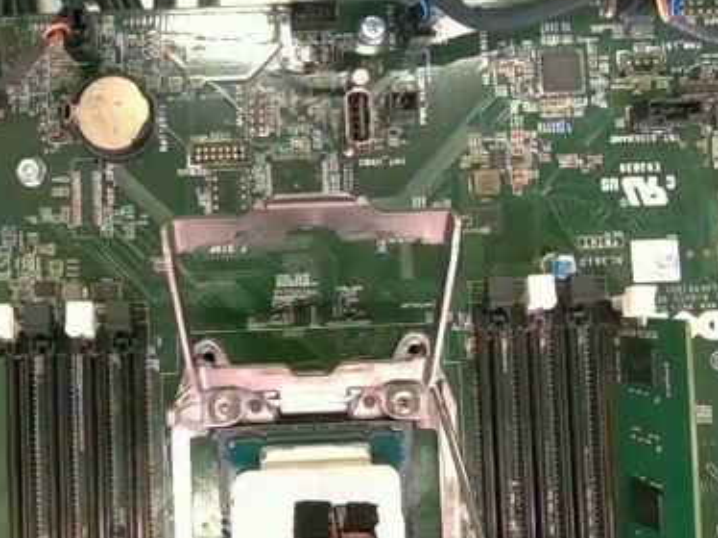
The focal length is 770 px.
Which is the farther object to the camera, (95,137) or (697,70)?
(697,70)

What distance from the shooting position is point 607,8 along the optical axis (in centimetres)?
21.4

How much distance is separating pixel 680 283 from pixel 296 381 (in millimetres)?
107

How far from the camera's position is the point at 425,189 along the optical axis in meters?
0.208

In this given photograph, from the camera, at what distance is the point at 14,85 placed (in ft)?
0.656

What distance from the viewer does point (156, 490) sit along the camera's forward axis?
19.9cm

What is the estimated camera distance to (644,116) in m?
0.205

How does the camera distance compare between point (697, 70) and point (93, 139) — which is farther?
point (697, 70)

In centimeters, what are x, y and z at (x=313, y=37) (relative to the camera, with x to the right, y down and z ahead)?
(-1.2, -6.4, 20.7)

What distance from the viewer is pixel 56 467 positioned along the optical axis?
0.197 meters

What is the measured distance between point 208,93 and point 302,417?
0.297ft

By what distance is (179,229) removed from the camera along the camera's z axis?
0.199 meters

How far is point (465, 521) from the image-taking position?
0.206 meters

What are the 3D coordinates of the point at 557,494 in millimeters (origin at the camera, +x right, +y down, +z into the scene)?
(52, 59, 207)

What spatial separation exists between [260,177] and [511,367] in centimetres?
8.4

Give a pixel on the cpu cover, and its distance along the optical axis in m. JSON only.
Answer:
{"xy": [187, 296], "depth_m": 0.202}

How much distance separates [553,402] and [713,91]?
0.096 metres
